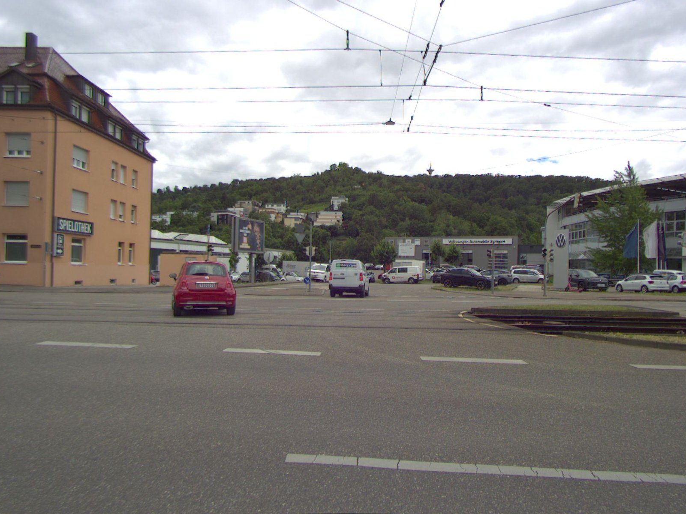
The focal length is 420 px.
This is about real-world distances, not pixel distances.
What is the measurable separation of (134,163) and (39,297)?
93.4 ft

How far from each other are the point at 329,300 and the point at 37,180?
24652 mm

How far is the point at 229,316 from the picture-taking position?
386 inches

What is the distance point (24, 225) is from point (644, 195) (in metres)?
67.7

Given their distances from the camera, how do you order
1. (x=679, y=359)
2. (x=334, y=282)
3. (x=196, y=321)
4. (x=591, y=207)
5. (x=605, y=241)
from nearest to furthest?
(x=679, y=359) < (x=196, y=321) < (x=334, y=282) < (x=605, y=241) < (x=591, y=207)

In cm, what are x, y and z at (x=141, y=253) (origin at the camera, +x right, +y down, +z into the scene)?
(-1970, -32, 4159)

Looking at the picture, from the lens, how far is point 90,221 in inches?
1332

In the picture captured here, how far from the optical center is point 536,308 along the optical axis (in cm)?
1476

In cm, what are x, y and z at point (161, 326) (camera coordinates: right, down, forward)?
(-340, 125, 796)

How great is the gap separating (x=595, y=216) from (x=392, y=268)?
25.8 metres

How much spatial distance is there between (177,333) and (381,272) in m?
43.4

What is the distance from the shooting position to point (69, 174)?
31.4 meters

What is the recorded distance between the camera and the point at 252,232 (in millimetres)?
37224

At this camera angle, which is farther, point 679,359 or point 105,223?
point 105,223

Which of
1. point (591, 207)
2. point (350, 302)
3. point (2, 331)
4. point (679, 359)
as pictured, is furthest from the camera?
point (591, 207)

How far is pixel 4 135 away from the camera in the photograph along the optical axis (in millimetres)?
28981

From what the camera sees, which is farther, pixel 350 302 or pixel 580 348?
pixel 350 302

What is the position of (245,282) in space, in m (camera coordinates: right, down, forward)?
(-7.40, 1.83, 32.06)

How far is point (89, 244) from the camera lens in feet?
111

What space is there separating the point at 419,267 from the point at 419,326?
4128 cm

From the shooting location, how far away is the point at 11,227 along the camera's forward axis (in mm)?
28972

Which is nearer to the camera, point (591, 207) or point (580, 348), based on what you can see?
point (580, 348)

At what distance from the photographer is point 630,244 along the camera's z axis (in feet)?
152
